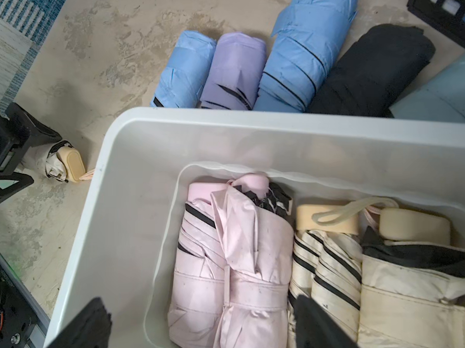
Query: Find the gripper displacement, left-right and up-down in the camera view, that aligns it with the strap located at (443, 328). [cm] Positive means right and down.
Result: (16.5, 8.4)
